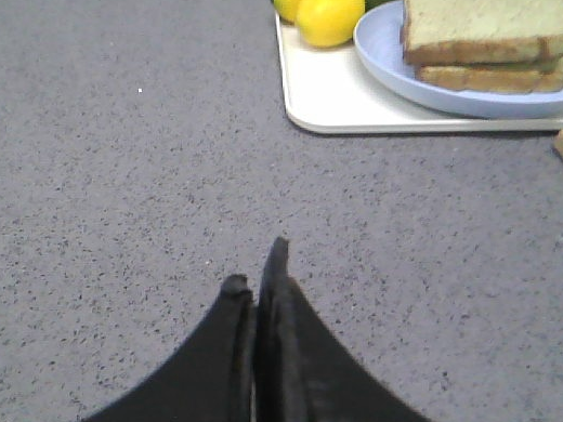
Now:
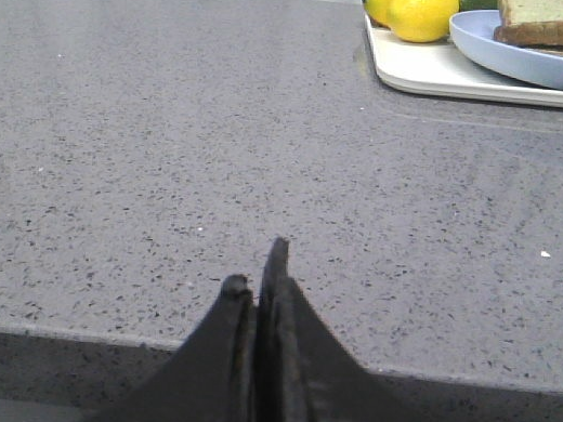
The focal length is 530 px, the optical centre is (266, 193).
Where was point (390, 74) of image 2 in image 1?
[300, 119]
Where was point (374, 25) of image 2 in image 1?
[284, 24]
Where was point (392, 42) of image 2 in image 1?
[303, 49]
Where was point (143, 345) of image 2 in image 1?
out of view
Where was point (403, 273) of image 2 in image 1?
hidden
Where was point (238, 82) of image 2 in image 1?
[151, 142]
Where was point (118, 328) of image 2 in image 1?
out of view
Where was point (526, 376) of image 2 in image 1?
out of view
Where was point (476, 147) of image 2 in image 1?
[377, 208]
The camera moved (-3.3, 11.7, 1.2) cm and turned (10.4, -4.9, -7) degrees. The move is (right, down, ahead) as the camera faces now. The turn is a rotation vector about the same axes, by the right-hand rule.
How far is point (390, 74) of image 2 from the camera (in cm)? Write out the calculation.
Match in image 1: (300, 119)
Lens distortion: small
Without the rotation = (300, 119) rotated by (-10.4, 4.9, 7) degrees = (348, 223)
Disparity in y = 223 - 74 = 149 px
Pixels from centre = 223 - 193 = 30 px
Depth = (focal length * move down - pixels from centre * move ahead) / disparity = (530 * 11.7 - 30 * 1.2) / 149 = (6201 - 36) / 149 = 6165 / 149 = 41.4 cm
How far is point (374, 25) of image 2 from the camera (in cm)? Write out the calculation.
Match in image 1: (284, 24)
Lens distortion: small
Without the rotation = (284, 24) rotated by (-10.4, 4.9, 7) degrees = (342, 130)
Disparity in y = 130 - 25 = 105 px
Pixels from centre = 130 - 193 = -63 px
Depth = (focal length * move down - pixels from centre * move ahead) / disparity = (530 * 11.7 - (-63) * 1.2) / 105 = (6201 - (-75.6)) / 105 = 6276.6 / 105 = 59.8 cm
